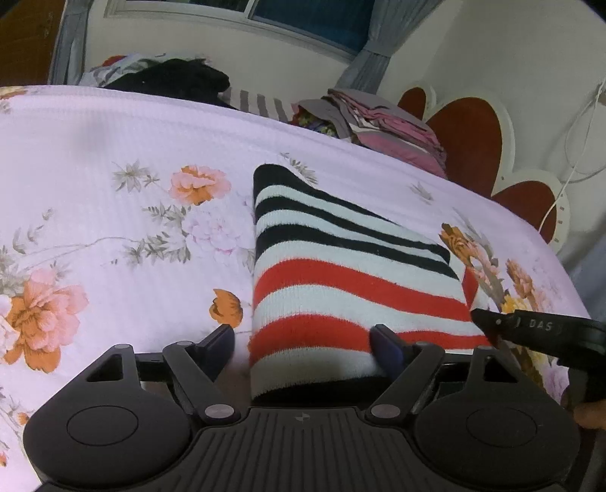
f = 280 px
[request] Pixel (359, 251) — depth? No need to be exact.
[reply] 0.19 m
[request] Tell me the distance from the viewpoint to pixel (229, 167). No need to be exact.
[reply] 0.27 m
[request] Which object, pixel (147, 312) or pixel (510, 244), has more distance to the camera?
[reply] pixel (510, 244)
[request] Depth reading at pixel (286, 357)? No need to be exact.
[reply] 0.12 m
